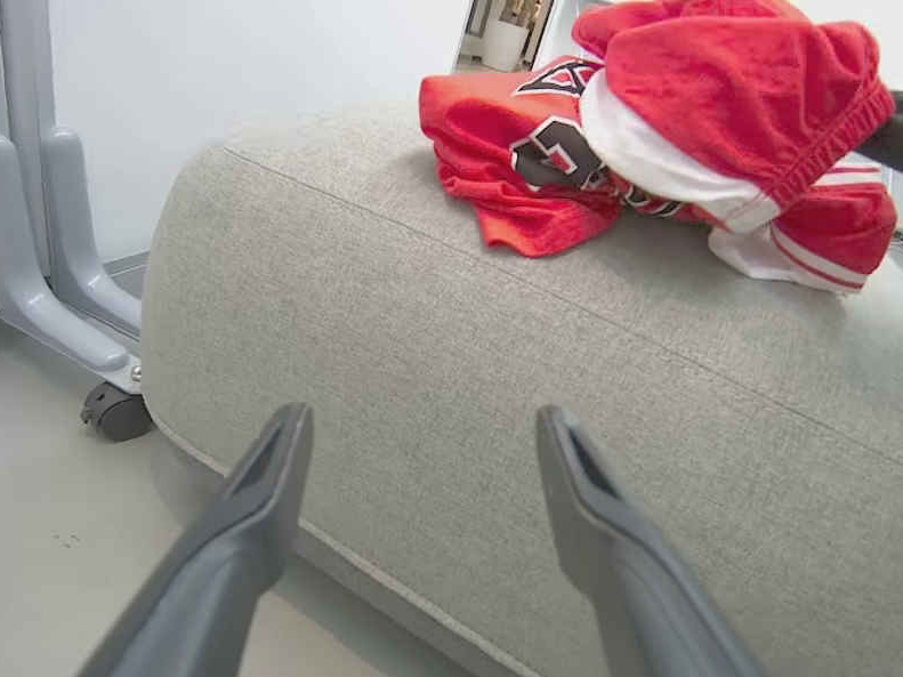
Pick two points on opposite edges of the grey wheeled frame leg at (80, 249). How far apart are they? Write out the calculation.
True size ≈ 18.1 cm
Edge pixels: (42, 145), (107, 323)
Apparent size = √((107 − 42)² + (323 − 145)²) = 189 px
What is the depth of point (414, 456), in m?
0.309
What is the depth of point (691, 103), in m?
0.226
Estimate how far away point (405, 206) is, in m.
0.306
